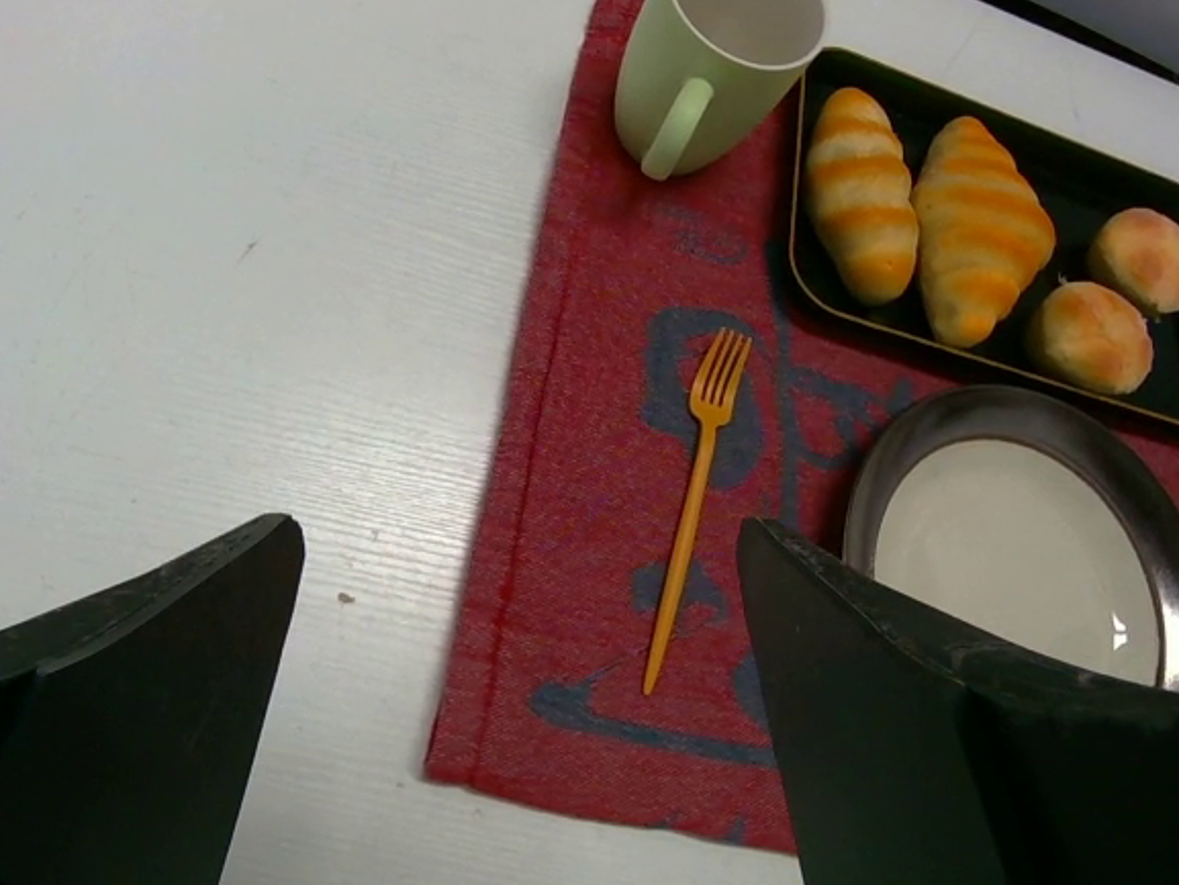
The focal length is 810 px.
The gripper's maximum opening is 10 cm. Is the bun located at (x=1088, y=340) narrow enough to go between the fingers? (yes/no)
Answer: yes
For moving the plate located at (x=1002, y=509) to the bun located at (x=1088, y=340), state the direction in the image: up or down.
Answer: up
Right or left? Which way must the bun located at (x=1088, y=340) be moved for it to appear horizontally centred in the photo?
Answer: left
